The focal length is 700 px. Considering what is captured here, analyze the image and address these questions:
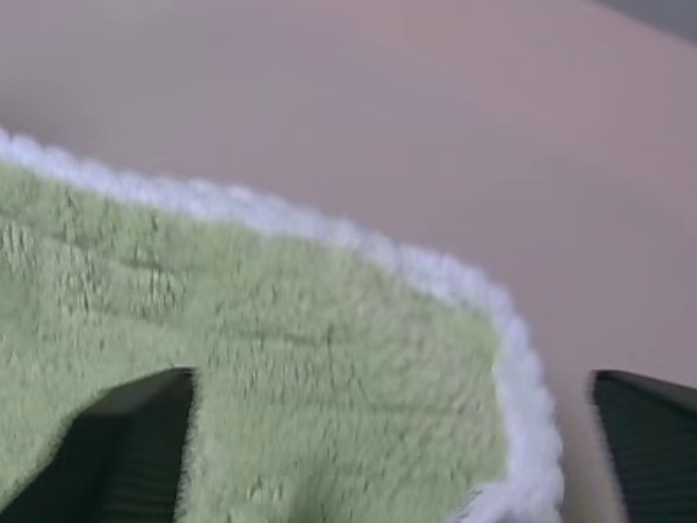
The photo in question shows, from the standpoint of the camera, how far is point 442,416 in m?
0.138

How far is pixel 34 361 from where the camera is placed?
0.150m

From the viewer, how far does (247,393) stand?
0.456ft

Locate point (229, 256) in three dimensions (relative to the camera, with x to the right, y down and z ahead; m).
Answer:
(-0.028, -0.001, 0.162)

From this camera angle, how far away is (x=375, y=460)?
13.0 centimetres

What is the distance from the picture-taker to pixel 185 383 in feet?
0.314

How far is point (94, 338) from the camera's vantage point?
15.1 centimetres

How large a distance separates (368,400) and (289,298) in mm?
30

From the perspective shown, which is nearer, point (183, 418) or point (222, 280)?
point (183, 418)

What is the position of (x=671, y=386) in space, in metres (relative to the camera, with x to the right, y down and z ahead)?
(0.041, 0.016, 0.088)

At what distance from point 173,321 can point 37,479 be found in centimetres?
8.8

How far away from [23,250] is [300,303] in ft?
0.243

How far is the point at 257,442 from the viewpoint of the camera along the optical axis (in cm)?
13.2

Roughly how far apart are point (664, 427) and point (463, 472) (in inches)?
2.09

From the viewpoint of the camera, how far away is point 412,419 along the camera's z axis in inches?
5.34

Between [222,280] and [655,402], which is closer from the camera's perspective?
[655,402]

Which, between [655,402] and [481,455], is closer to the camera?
[655,402]

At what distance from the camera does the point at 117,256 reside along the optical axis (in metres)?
0.167

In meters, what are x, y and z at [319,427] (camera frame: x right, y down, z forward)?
(-0.006, 0.033, 0.134)

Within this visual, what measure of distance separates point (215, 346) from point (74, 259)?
0.155ft

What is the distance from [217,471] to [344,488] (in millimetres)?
24
